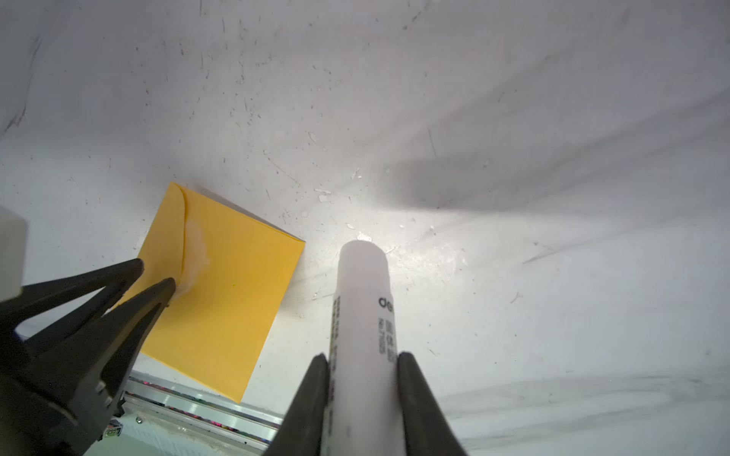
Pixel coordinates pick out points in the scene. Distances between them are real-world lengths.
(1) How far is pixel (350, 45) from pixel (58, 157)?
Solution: About 11.2 inches.
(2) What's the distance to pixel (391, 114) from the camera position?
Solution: About 5.5 inches.
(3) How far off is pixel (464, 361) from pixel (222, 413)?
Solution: About 11.0 inches.
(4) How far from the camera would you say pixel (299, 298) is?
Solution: About 7.9 inches.
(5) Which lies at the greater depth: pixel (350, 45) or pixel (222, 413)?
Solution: Pixel (222, 413).
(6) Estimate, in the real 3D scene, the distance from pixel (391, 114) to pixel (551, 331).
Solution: About 6.0 inches.
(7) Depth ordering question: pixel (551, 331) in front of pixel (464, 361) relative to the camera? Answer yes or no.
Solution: Yes.
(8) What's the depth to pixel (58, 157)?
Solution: About 9.0 inches.
